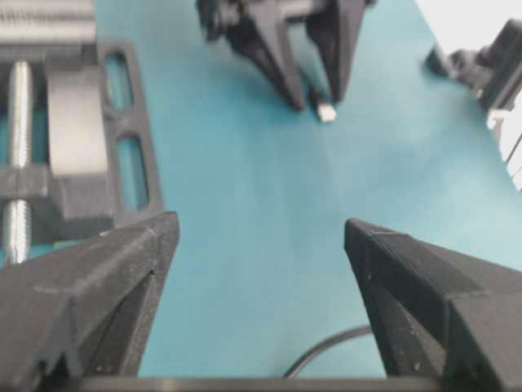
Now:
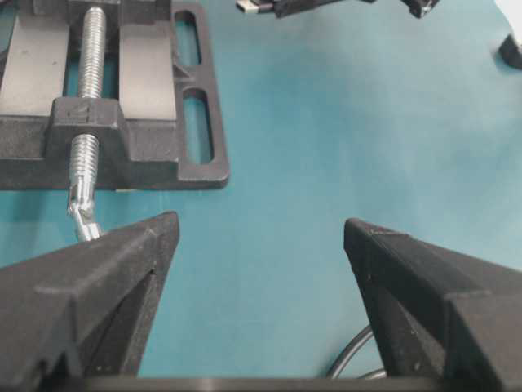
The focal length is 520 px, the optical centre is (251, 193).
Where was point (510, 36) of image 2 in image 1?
[434, 47]
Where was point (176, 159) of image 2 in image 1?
[110, 211]
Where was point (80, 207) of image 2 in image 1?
hidden
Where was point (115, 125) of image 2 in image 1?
[45, 190]
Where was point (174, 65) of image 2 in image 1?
[105, 112]
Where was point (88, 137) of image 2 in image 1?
[20, 204]
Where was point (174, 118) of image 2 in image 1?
[105, 169]
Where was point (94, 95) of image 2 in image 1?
[23, 159]
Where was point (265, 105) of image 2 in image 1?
[199, 141]
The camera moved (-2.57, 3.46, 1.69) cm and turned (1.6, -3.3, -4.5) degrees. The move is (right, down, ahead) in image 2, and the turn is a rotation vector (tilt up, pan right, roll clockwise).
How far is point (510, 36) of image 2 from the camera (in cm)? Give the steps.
Same point in image 1: (434, 47)
Lens distortion: small
With the camera's turn undone = (434, 47) rotated by (-1.6, 3.3, 4.5) degrees = (478, 76)
Parallax in y = 76 - 36 = 40 px
Pixels from centre = 76 - 193 = -117 px
Depth = (focal length * move down - pixels from centre * move ahead) / parallax = (520 * 3.46 - (-117) * 1.69) / 40 = (1799.2 - (-197.73)) / 40 = 1996.93 / 40 = 49.9 cm
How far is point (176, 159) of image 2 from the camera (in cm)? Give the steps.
Same point in image 1: (110, 211)
Lens distortion: small
With the camera's turn undone = (110, 211) rotated by (-1.6, 3.3, 4.5) degrees = (140, 215)
Parallax in y = 215 - 159 = 56 px
Pixels from centre = 215 - 193 = 22 px
Depth = (focal length * move down - pixels from centre * move ahead) / parallax = (520 * 3.46 - 22 * 1.69) / 56 = (1799.2 - 37.18) / 56 = 1762.02 / 56 = 31.5 cm
